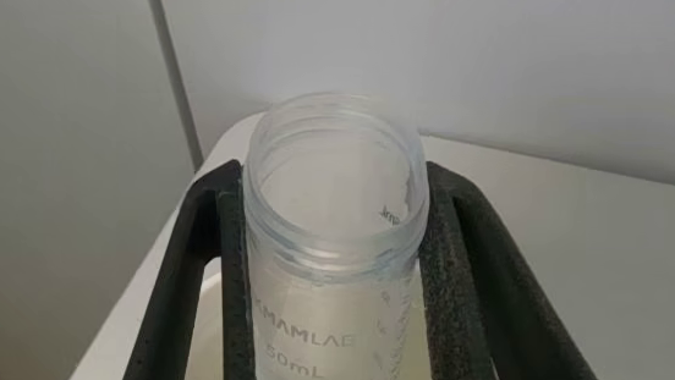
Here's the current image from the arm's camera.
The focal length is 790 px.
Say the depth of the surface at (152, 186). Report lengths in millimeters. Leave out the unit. 460
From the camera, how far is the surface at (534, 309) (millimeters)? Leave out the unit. 97
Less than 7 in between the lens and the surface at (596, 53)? no
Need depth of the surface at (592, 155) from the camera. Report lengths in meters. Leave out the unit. 0.331
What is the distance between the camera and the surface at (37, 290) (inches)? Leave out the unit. 26.0
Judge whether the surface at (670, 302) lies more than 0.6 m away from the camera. no
